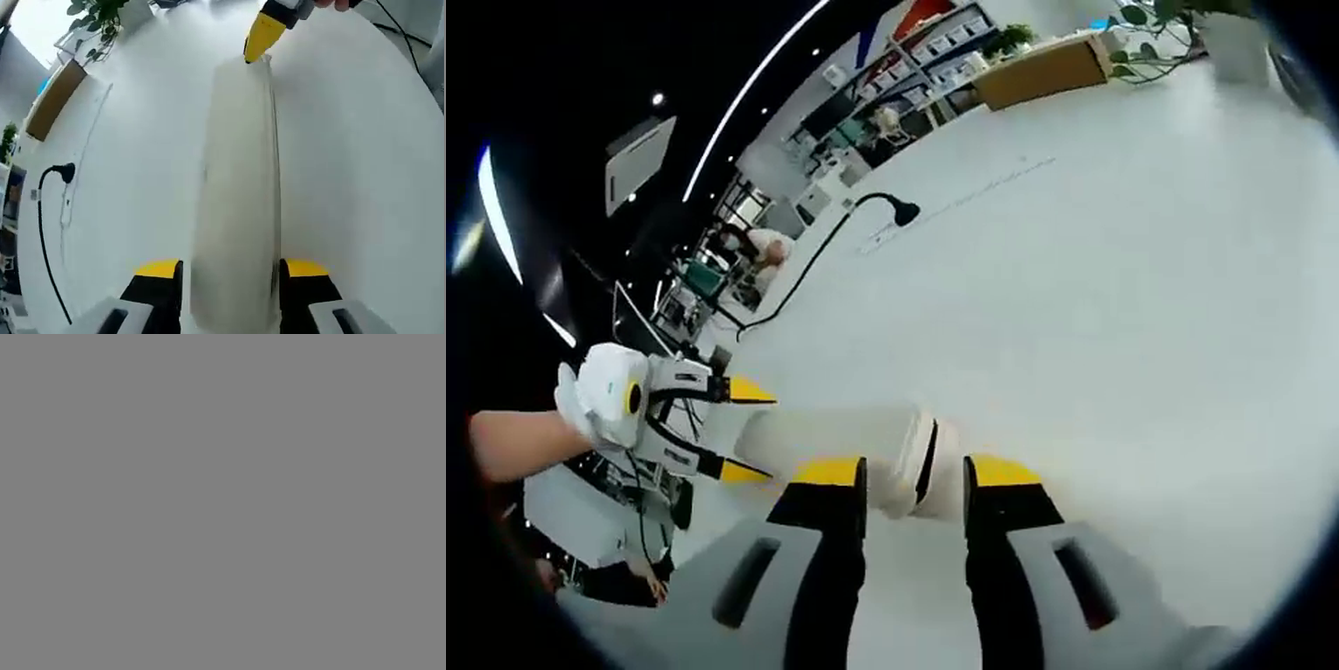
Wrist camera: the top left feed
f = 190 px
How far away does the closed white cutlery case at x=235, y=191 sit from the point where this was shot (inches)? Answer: 4.5 in
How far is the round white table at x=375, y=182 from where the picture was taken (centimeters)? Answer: 11.4 cm
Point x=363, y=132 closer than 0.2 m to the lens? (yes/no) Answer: yes
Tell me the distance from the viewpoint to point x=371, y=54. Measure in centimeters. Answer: 16.5 cm
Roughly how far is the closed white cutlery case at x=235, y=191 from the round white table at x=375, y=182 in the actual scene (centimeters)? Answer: 11.8 cm
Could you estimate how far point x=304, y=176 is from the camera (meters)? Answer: 0.137 m
